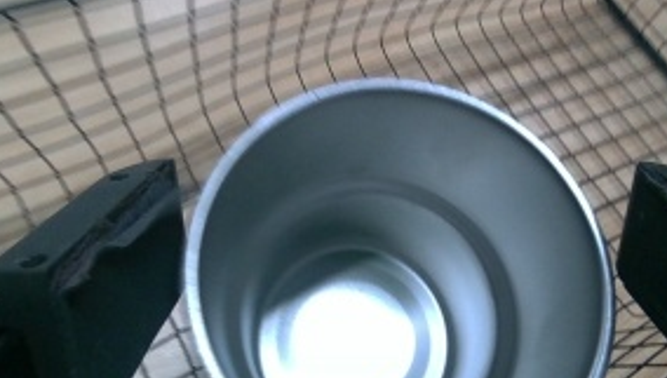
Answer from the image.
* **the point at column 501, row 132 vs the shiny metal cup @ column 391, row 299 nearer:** the point at column 501, row 132
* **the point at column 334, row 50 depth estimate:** 221 millimeters
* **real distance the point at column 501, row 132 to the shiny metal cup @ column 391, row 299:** 47 millimeters
